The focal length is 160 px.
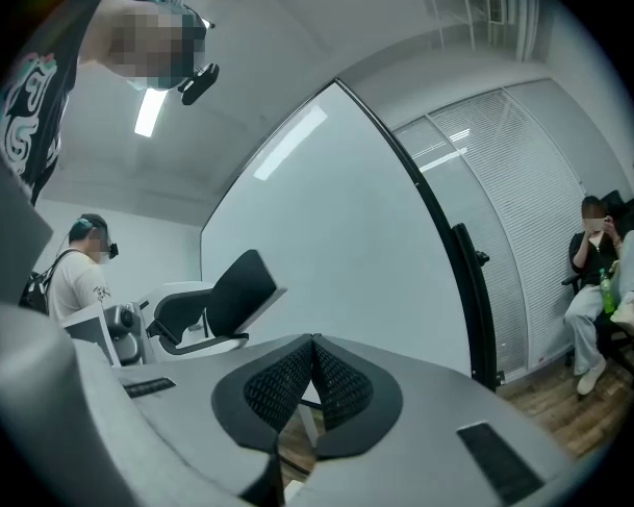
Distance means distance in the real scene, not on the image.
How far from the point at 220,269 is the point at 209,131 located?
2195 millimetres

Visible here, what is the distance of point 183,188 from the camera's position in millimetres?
2000

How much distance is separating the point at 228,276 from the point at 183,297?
0.077 m

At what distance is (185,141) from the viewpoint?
1507 mm

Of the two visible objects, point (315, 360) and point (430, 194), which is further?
point (430, 194)

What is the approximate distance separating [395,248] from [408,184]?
0.113 m

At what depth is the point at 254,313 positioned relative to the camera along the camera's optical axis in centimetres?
13.5

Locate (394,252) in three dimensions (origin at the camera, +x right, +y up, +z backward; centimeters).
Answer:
(12.8, 0.2, -24.6)

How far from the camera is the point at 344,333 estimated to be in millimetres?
284

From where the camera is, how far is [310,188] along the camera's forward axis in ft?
1.205

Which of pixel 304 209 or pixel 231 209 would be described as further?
pixel 231 209

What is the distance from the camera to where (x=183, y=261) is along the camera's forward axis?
1702mm

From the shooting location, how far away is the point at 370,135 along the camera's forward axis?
11.12 inches

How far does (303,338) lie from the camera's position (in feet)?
0.332

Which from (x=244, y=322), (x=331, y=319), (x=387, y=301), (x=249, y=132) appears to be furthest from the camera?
(x=249, y=132)

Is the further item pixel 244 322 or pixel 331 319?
pixel 331 319

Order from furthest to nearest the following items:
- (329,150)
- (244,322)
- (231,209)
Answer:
(231,209), (329,150), (244,322)

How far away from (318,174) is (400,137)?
153.7cm

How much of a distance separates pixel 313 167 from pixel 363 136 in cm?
14.0

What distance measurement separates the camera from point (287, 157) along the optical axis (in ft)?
1.432

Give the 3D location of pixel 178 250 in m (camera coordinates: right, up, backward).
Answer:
(-1.855, 0.043, -1.696)

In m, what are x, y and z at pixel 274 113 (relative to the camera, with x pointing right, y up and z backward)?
(-0.570, 1.902, -1.682)

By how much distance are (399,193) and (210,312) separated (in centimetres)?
32.8
